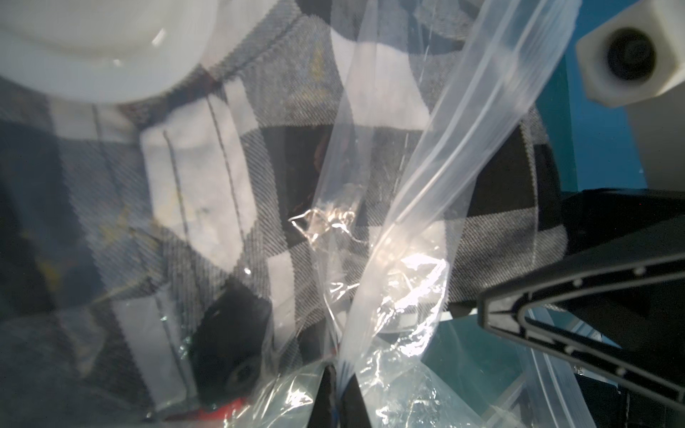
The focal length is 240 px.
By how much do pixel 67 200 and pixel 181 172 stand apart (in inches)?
1.14

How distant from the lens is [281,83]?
0.092 metres

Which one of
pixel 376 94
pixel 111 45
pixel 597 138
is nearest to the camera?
pixel 111 45

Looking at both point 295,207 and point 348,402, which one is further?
point 295,207

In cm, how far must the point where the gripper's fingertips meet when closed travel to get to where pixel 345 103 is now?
9.5

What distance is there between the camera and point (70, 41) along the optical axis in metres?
0.064

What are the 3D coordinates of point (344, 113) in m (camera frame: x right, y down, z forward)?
(0.002, -0.041, 0.101)

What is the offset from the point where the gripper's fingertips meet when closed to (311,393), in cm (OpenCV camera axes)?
(-1.5, 3.9, 3.4)

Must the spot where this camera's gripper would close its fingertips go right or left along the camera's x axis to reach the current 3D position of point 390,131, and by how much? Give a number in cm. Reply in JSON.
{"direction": "right", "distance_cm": 2.2}

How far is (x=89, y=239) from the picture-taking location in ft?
0.231

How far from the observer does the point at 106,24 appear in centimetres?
6.6

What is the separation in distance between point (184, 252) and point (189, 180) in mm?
23

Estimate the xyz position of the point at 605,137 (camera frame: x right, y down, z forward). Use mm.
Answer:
(486, -135, 435)

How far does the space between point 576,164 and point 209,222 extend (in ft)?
2.094

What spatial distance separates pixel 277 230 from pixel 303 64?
0.063 m

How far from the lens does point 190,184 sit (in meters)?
0.080

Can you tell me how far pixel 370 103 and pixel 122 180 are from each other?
9.3 cm

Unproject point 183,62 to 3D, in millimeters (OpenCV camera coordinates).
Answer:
(-52, -48, 80)

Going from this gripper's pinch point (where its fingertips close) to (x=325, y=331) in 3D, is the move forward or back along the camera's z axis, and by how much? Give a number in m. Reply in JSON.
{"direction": "forward", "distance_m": 0.023}

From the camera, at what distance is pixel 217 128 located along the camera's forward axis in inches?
3.29

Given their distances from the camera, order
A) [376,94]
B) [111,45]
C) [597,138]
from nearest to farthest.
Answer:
[111,45] → [376,94] → [597,138]

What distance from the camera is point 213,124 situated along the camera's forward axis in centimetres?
8.3

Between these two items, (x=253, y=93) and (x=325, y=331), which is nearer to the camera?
(x=253, y=93)

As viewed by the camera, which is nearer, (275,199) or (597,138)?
(275,199)

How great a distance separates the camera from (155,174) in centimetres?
7.6

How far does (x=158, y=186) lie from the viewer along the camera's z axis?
0.076 metres
